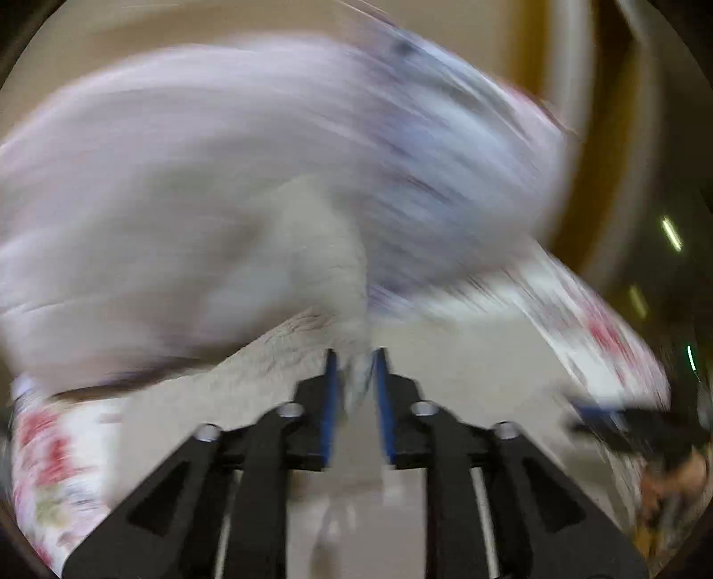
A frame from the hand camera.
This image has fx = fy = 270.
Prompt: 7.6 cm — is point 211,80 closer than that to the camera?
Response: Nope.

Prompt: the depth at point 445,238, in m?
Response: About 0.357 m.

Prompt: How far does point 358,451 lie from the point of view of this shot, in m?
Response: About 0.206 m.

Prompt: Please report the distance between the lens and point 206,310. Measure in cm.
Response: About 23.3 cm.

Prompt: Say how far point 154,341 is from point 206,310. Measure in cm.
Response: About 6.7 cm.

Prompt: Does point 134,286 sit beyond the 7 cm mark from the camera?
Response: Yep.

